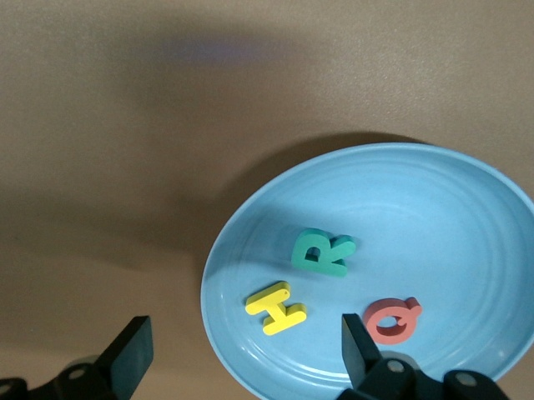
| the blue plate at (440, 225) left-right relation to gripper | Right |
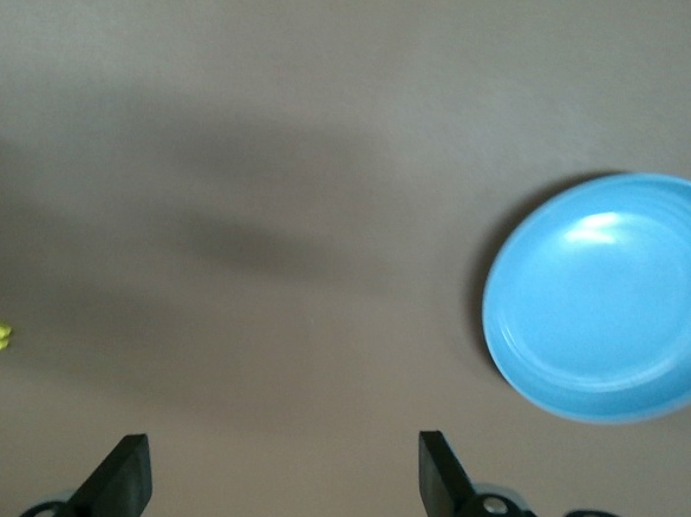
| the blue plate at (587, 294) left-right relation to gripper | Right |
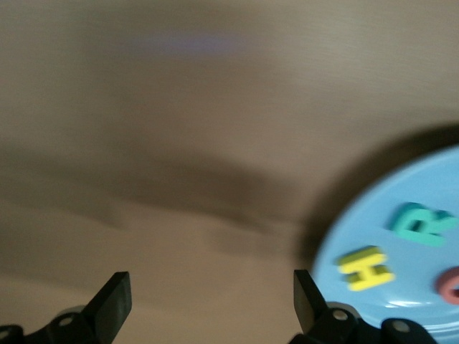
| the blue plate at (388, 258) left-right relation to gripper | Right |
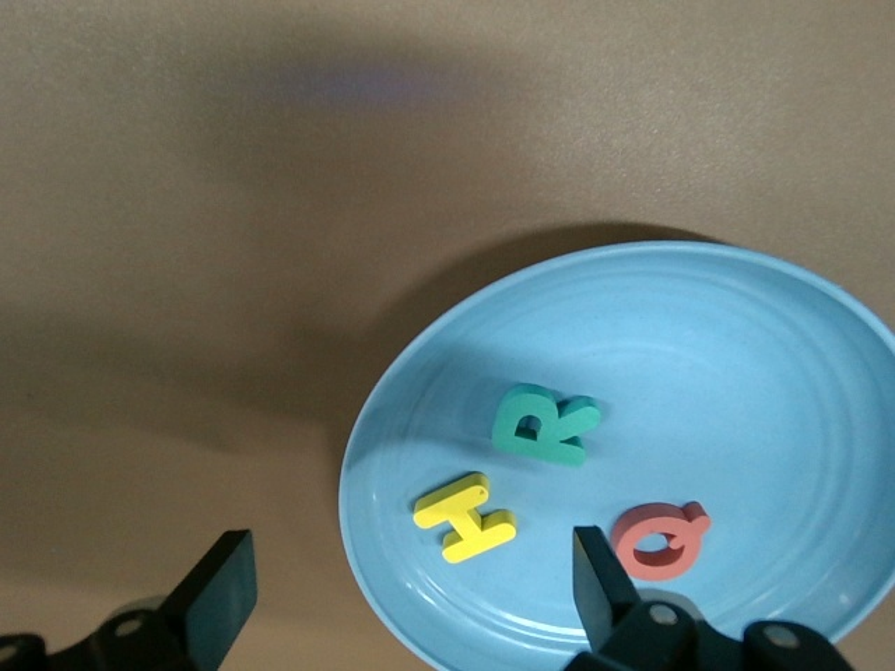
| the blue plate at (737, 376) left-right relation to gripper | Right |
